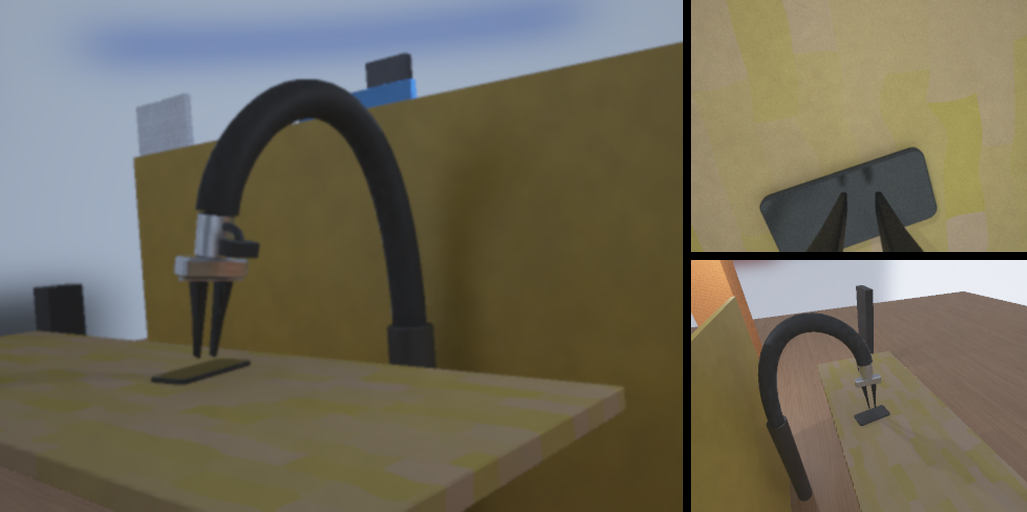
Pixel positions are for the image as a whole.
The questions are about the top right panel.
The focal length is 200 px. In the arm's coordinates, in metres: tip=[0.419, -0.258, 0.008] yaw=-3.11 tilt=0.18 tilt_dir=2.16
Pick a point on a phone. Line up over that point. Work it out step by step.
Phone: at (861, 182)
Going straight down, the gripper lands at: (858, 189)
Offset right in the image ≈ 0.002 m
Offset up in the image ≈ 0.006 m
Image right, in the arm's axes = (cos(yaw), sin(yaw)) = (cos(-3.11), sin(-3.11)) = (-1.000, -0.032)
Image up, in the arm's axes = (-sin(yaw), cos(yaw)) = (0.032, -1.000)
Move = offset right * image right + offset up * image up = 0.002 * (-1.000, -0.032) + 0.006 * (0.032, -1.000) = (-0.002, -0.006) m
Goal = tip + move = (0.419, -0.258) + (-0.002, -0.006) = (0.417, -0.264) m
Distance to move = sqrt((-0.002)^2 + (-0.006)^2) = 0.006 m
Already lined up (within 0.02 m)? 0.006 < 0.02, so yes
